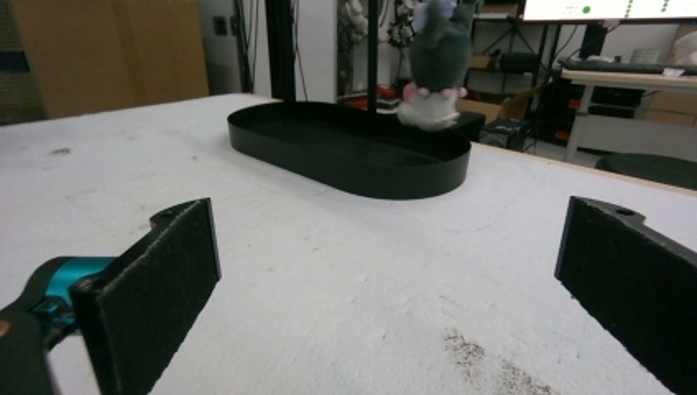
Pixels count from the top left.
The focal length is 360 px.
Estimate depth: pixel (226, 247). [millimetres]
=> 234 mm
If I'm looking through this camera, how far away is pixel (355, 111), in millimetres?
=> 466 mm
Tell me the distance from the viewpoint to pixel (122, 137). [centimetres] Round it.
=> 45 cm
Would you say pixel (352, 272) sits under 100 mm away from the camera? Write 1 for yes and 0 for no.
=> 0
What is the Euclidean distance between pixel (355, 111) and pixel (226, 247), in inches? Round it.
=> 11 in
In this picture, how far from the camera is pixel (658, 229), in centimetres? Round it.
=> 26 cm
